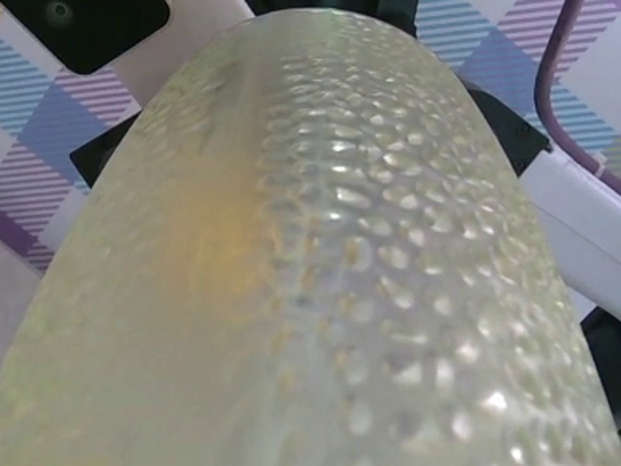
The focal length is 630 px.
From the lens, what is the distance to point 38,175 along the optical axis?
750mm

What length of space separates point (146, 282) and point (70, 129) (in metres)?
0.73

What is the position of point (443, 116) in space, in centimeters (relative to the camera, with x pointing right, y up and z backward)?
(2.0, 1.7, -9.3)

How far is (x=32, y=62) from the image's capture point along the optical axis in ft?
2.35

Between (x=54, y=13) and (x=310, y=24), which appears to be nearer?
(x=310, y=24)

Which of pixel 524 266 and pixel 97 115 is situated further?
pixel 97 115

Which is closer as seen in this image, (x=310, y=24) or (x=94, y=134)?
(x=310, y=24)

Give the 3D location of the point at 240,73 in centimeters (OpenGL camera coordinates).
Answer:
(-1.1, 2.5, -9.7)

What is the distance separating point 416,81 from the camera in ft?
0.32

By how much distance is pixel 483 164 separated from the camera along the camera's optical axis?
88 millimetres

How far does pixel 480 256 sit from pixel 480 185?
0.049ft

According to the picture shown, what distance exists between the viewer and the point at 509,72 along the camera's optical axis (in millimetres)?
669

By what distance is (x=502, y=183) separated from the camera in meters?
0.09

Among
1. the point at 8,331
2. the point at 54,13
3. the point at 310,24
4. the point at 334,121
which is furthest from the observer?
the point at 8,331

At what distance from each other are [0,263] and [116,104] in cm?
22.2

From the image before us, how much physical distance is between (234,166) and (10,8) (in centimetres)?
14.4

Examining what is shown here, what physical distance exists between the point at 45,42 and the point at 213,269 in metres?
0.16

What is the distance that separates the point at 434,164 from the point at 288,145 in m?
0.02

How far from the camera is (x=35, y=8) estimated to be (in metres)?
0.18

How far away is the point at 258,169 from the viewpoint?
2.94 inches

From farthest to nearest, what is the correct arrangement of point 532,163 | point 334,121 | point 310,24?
point 532,163 → point 310,24 → point 334,121

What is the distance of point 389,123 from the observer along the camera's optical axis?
3.35 inches

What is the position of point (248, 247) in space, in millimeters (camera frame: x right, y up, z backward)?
(-6, -1, -64)
